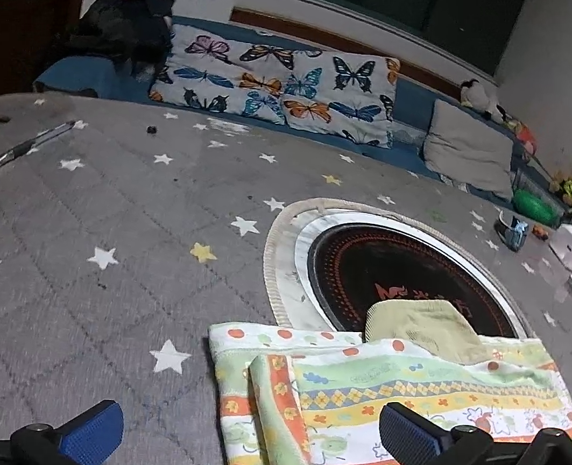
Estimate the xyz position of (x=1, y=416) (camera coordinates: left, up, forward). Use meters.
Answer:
(0.144, -0.087, 0.148)

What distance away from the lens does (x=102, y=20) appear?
123.2 centimetres

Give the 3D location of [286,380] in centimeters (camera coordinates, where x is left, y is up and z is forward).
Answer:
(-0.1, -8.0, 20.6)

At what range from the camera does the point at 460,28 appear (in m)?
2.635

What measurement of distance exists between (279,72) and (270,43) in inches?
6.76

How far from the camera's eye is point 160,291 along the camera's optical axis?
0.849 ft

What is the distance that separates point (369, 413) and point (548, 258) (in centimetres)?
59.7

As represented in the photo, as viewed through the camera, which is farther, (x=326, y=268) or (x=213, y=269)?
(x=326, y=268)

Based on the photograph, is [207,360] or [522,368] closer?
[207,360]

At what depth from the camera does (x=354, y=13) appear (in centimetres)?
238.5

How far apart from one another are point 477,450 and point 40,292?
25.4 centimetres

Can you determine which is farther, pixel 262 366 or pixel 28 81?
pixel 28 81

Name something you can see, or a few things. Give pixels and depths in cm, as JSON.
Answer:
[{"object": "butterfly-print cushion", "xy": [277, 80], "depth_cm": 182.5}, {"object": "pale olive garment", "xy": [422, 328], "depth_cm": 30.1}]

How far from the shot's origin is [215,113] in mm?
1634

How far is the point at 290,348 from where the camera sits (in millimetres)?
242

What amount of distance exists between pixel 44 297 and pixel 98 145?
249 mm

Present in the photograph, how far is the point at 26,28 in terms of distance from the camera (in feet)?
5.519

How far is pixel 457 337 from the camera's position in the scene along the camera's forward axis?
0.306 meters
